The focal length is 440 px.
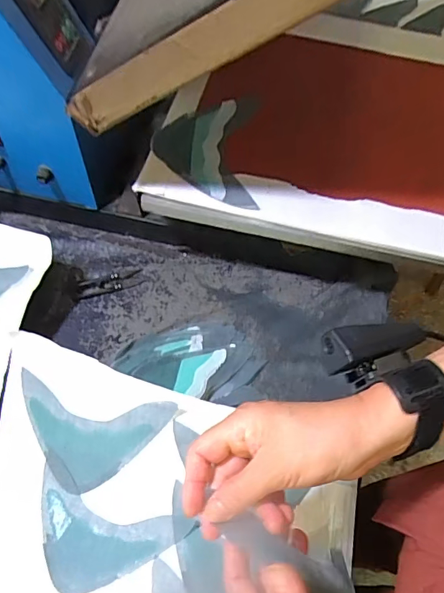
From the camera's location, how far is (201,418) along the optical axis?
0.467 meters

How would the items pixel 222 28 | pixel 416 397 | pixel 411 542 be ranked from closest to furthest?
pixel 416 397 → pixel 411 542 → pixel 222 28

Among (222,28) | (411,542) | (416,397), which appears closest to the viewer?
(416,397)

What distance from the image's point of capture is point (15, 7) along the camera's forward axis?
0.507 meters

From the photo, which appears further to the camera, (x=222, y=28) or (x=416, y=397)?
(x=222, y=28)

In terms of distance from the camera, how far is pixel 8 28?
50.3 cm

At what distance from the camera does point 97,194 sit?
636mm

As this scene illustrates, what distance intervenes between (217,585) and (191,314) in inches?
13.22

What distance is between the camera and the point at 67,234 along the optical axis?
663mm

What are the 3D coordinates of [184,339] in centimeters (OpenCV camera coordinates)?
(-4.6, 6.5, 54.0)

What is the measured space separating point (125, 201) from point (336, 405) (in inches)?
17.92

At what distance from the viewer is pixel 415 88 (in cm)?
72.4

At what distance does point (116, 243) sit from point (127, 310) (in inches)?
4.36

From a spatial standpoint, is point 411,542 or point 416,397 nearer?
point 416,397

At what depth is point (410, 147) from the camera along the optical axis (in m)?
0.827

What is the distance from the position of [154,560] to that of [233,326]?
0.998 ft

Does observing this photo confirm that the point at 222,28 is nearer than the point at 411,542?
No

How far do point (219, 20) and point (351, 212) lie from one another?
23.8 cm

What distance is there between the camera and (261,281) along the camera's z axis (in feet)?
2.047

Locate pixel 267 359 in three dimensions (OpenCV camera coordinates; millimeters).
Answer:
(58, 92, 556)

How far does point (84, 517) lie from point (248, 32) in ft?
1.498

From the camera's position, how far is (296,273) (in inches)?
24.64

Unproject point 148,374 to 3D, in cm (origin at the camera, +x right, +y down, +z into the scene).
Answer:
(-8.3, 9.7, 48.7)
